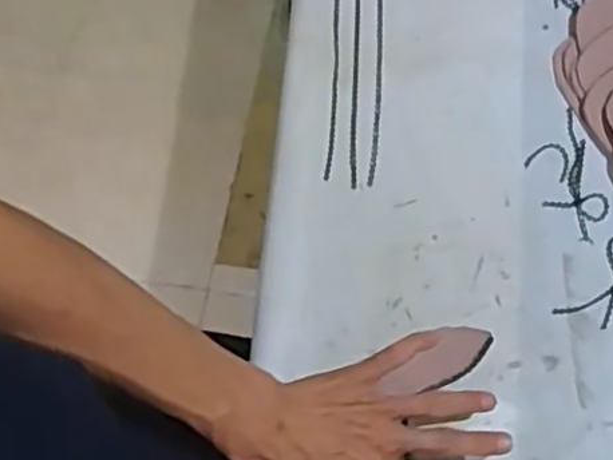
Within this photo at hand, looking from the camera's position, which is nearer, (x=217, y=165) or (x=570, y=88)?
(x=570, y=88)

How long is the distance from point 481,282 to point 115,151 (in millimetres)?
1248

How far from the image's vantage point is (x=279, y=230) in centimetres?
65.8

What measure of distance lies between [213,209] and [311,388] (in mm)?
1124

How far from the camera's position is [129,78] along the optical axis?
172.8 cm

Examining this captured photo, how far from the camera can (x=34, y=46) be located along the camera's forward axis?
1.769m

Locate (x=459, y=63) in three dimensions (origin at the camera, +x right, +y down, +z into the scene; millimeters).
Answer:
(143, -155, 683)

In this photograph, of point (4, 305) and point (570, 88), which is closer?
point (4, 305)

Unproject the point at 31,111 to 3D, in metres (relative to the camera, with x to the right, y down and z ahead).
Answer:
(-0.605, -0.271, 1.762)

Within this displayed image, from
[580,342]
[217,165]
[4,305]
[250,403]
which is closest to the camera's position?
[4,305]

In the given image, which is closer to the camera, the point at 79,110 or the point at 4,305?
the point at 4,305

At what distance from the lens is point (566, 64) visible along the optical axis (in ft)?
2.172

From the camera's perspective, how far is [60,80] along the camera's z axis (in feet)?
5.763

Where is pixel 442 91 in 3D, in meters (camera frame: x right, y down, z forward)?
(0.125, -0.127, 0.676)

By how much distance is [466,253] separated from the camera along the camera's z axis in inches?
25.11

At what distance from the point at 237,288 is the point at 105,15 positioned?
71.5cm

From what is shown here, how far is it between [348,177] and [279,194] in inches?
2.45

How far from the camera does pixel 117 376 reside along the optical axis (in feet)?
1.428

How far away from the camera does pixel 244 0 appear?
64.29 inches

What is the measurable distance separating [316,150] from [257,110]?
0.975 metres

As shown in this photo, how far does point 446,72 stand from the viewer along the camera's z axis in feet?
2.239

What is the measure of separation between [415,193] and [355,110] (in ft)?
0.308

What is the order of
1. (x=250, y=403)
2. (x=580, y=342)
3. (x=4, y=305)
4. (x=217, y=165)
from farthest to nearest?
(x=217, y=165), (x=580, y=342), (x=250, y=403), (x=4, y=305)
